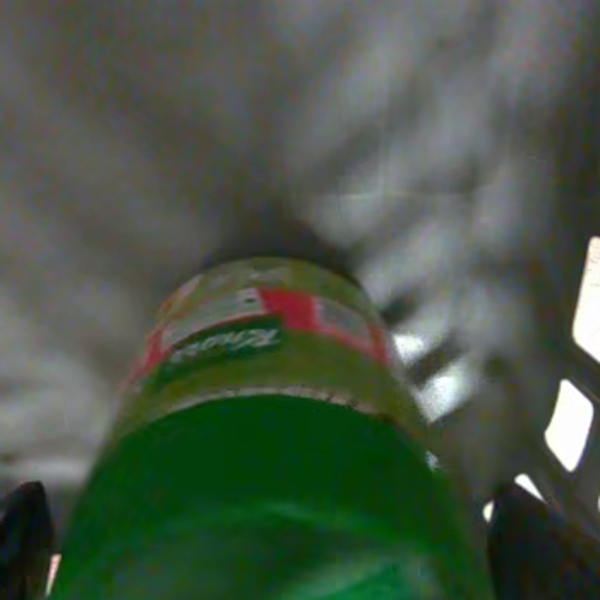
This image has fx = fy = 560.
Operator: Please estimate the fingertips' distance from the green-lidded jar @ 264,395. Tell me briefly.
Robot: Estimated at 23mm.
